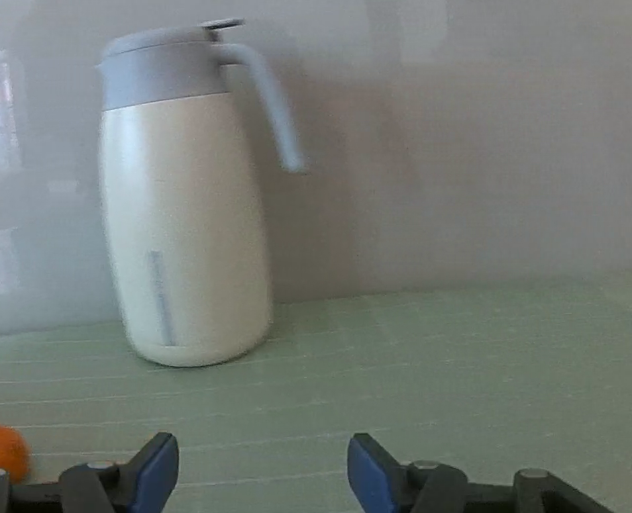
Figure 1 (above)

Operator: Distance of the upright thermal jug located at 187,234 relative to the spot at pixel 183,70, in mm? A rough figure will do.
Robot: 121 millimetres
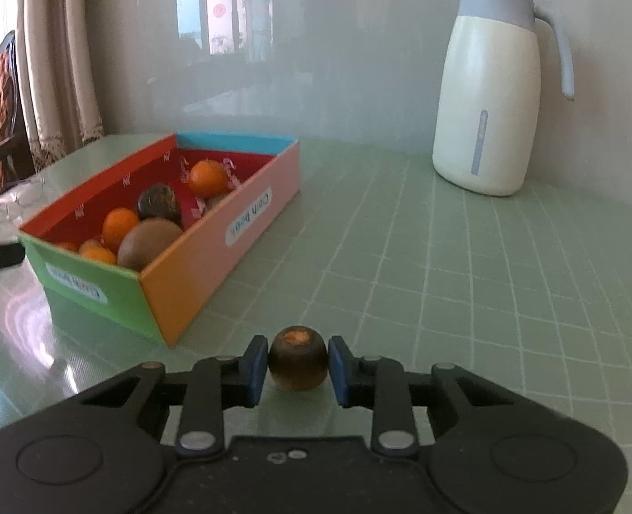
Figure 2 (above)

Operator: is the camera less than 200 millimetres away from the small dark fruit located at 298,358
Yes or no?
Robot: Yes
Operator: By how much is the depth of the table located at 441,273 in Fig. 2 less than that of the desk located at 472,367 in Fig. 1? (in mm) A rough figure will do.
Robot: 113 millimetres
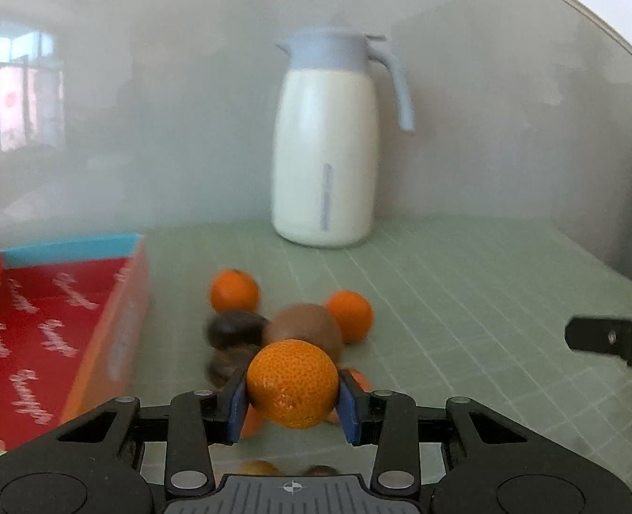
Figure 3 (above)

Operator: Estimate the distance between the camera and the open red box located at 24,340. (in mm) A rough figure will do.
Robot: 217 millimetres
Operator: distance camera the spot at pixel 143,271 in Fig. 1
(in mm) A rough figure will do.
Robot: 356 millimetres
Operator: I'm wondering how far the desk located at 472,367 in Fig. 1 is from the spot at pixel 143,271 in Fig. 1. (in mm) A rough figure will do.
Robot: 260 millimetres
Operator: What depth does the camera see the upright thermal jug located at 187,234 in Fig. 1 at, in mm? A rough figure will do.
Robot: 351 millimetres
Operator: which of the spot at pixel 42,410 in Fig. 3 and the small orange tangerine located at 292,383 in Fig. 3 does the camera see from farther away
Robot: The spot at pixel 42,410 in Fig. 3
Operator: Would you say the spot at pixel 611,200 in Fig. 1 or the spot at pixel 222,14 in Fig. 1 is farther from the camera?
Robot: The spot at pixel 611,200 in Fig. 1
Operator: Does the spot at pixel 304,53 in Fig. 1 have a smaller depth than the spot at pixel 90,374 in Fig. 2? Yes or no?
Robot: No
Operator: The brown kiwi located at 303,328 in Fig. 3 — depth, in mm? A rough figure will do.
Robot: 196 millimetres
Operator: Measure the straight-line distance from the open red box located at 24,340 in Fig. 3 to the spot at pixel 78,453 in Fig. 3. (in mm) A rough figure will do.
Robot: 254 millimetres
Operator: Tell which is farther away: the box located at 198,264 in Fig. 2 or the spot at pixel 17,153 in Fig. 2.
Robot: The spot at pixel 17,153 in Fig. 2
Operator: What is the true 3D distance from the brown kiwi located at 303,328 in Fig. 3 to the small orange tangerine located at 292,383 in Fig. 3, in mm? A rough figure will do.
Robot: 85 millimetres
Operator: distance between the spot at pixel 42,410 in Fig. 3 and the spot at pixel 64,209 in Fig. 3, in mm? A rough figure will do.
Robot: 391 millimetres
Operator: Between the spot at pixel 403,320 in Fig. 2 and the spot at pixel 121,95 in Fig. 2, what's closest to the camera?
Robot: The spot at pixel 403,320 in Fig. 2
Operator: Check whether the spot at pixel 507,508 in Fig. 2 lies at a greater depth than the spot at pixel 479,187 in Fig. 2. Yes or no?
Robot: No
